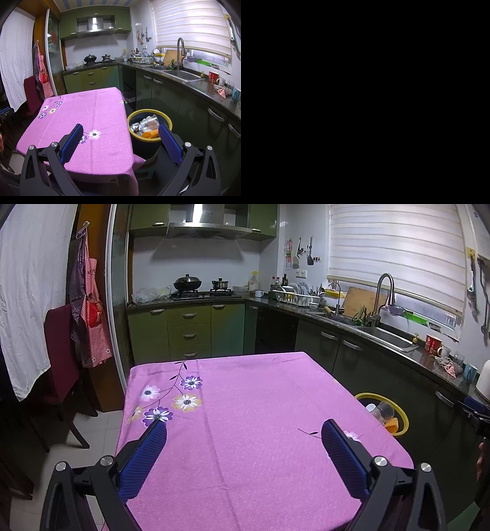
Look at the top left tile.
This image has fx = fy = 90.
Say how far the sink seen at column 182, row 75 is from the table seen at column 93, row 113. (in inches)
34 inches
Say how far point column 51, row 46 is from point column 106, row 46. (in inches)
57 inches
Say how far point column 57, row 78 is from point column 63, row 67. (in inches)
23 inches
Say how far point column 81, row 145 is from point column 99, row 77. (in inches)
73 inches
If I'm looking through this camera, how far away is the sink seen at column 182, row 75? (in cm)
75 centimeters
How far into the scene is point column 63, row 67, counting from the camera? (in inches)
73 inches
